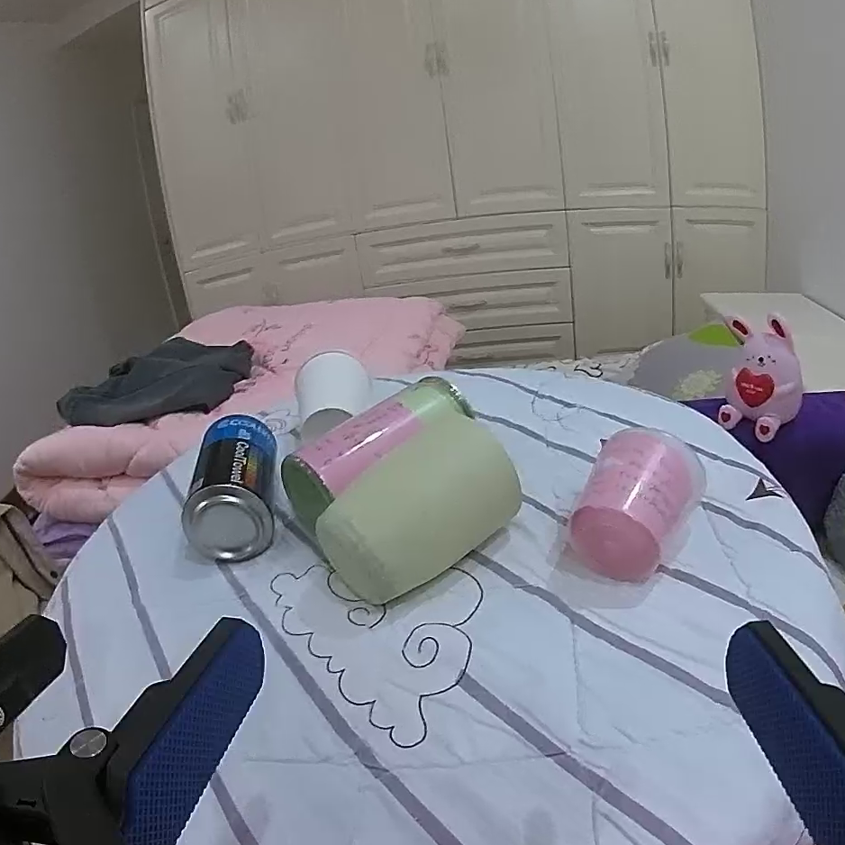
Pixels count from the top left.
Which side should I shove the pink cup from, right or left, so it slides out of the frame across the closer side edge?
left
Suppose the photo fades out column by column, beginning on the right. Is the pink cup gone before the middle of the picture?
yes
